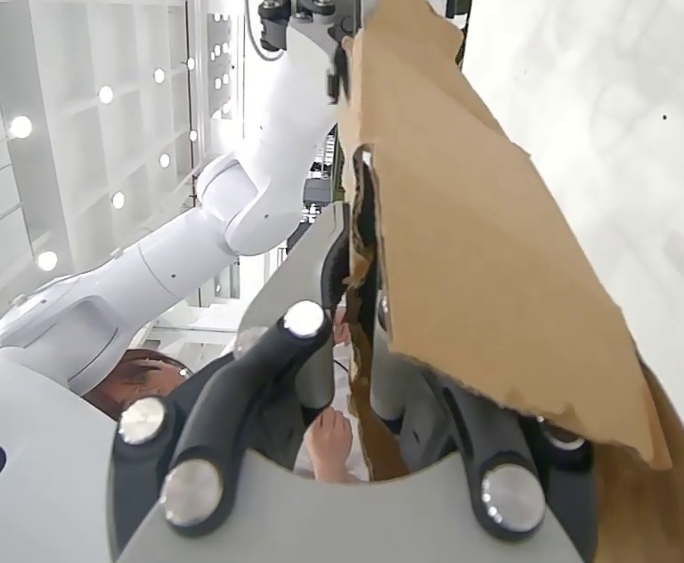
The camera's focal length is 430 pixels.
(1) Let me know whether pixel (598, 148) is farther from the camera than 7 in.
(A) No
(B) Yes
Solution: (B)
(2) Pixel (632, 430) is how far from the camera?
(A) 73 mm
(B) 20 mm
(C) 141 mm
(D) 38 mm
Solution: (A)
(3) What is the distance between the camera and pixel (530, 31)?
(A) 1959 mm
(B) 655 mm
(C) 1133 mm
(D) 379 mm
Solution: (D)
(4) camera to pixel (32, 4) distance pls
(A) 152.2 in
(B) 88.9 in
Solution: (A)
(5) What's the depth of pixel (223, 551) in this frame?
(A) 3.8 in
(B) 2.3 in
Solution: (B)
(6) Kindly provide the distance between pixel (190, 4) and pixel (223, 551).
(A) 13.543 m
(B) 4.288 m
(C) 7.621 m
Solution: (C)
